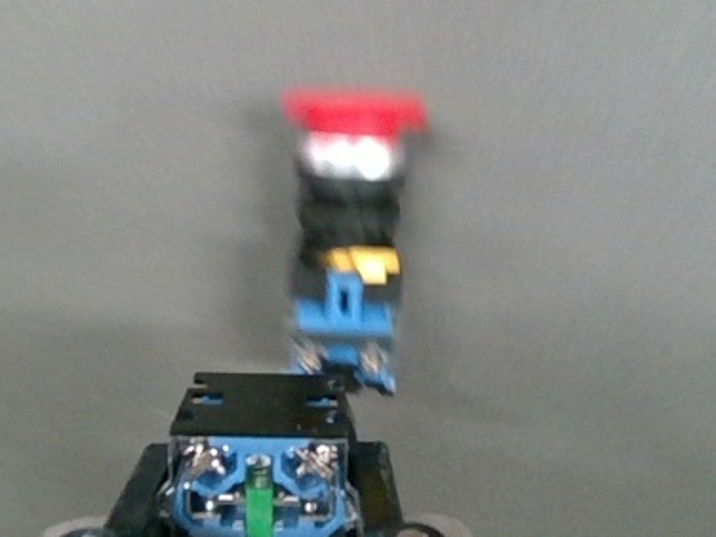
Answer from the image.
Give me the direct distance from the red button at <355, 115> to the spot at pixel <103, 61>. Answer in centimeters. 8 centimeters
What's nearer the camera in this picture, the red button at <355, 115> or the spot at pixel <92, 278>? the red button at <355, 115>
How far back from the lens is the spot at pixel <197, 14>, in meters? 0.21 meters
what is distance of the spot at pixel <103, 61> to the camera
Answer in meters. 0.21 meters
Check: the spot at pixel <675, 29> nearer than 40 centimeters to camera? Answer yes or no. yes
